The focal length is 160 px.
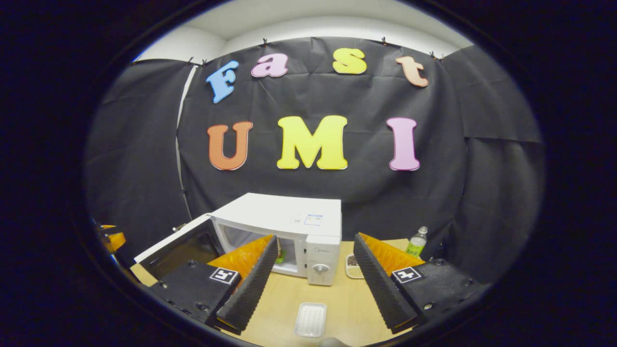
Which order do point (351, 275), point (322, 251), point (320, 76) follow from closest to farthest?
point (322, 251), point (351, 275), point (320, 76)

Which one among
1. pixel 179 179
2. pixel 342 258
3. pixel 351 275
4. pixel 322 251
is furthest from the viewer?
pixel 179 179

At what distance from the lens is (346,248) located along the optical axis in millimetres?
638

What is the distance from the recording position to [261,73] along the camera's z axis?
2.274ft

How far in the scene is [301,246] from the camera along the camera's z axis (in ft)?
1.218

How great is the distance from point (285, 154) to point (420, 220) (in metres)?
0.901

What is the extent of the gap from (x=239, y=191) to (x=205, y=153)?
1.253ft

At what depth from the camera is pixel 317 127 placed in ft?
2.476

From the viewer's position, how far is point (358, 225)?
31.47 inches

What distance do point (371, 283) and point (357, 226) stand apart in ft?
2.589

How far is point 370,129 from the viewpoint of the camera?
0.715 metres

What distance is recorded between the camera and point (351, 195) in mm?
780

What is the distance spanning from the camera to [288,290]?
374 millimetres

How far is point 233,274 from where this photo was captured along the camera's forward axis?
0.065 m

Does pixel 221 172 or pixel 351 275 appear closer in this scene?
pixel 351 275

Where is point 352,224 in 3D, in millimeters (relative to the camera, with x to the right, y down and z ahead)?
(235, 300, 805)

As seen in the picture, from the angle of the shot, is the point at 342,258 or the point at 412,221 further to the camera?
the point at 412,221

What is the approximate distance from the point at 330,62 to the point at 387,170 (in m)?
0.773

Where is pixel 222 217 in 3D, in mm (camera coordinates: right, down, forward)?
(-280, 147, 421)

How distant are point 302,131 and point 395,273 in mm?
780

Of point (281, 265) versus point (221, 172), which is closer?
point (281, 265)

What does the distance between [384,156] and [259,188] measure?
0.702 m

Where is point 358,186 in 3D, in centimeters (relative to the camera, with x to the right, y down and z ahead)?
(24.8, 5.7, 76.6)
